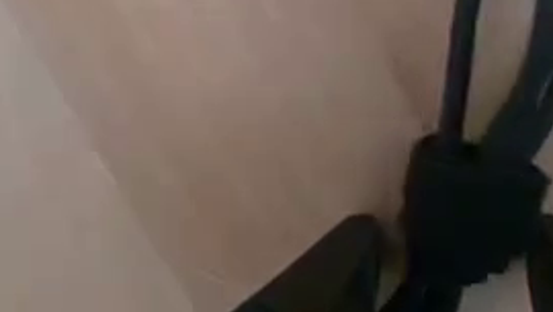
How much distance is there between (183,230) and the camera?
11.0 cm

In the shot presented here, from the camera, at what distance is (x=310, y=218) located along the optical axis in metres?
0.11

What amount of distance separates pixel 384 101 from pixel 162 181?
1.45 inches

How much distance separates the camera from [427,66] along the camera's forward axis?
0.333 feet

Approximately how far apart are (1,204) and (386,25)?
6.6 centimetres

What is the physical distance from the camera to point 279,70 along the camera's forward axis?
0.10 meters

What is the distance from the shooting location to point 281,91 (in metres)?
0.10

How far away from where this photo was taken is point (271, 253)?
109 mm

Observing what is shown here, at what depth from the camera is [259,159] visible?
10.6cm

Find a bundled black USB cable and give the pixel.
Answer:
(502, 107)

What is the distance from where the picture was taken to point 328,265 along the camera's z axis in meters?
0.09

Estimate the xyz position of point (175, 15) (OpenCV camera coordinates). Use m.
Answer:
(-0.015, -0.021, 0.103)

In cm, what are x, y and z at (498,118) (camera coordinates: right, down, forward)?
(3.4, -0.6, 9.9)

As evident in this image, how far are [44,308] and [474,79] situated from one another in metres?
0.08
